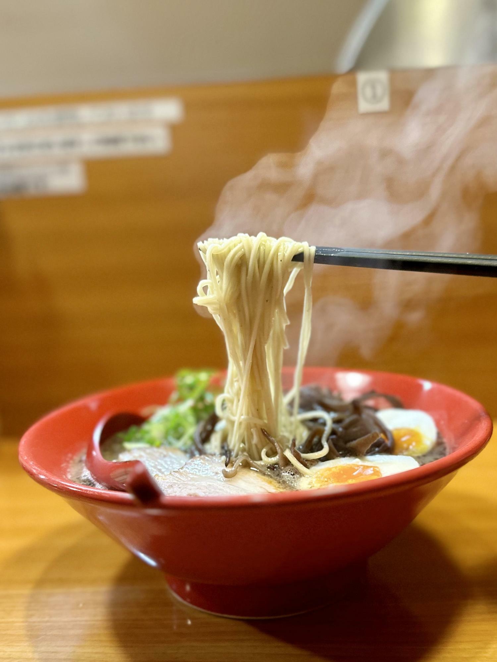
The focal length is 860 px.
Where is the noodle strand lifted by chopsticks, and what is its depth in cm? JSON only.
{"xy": [255, 333], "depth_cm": 42.9}
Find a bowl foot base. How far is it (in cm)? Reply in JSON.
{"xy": [267, 595], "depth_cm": 37.3}
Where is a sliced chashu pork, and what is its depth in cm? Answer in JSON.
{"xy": [213, 479], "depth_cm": 38.4}
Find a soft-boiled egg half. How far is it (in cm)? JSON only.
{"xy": [354, 470], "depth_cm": 39.5}
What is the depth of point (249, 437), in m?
0.435
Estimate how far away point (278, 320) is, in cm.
44.5
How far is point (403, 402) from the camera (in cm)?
50.0
